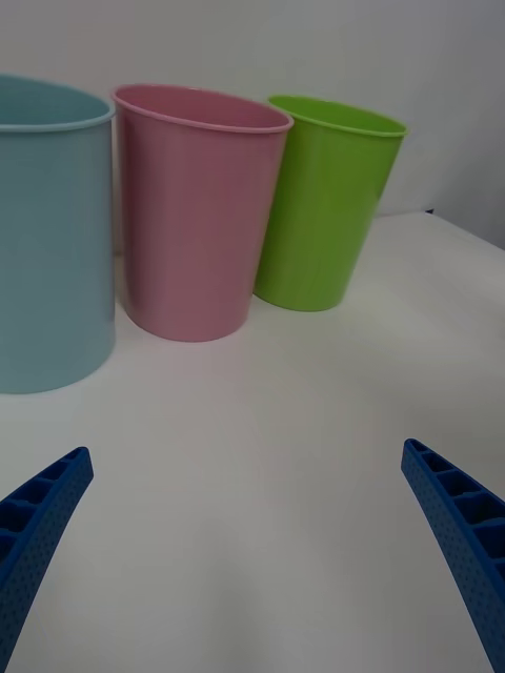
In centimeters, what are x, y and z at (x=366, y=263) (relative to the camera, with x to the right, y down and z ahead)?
(19.0, -12.4, 67.9)

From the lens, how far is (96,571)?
25.7 centimetres

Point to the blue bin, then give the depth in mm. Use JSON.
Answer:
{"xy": [47, 242], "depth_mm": 287}

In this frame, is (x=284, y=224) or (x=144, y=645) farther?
(x=284, y=224)

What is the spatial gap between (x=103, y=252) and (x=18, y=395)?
0.149 m

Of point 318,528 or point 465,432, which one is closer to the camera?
point 318,528

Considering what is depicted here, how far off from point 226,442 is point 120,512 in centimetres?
10.1

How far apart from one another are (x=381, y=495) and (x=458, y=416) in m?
0.145

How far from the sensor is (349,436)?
14.85 inches

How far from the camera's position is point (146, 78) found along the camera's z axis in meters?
0.475

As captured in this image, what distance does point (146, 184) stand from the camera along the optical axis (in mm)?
350

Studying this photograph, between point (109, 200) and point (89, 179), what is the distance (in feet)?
0.134

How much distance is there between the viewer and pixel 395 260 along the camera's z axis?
708 millimetres

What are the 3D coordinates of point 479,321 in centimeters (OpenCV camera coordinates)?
(32.5, -2.5, 58.7)

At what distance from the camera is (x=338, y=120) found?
532 mm

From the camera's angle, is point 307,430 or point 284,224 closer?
point 307,430

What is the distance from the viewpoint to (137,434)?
1.135ft

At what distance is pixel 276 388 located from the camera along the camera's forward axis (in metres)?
0.415
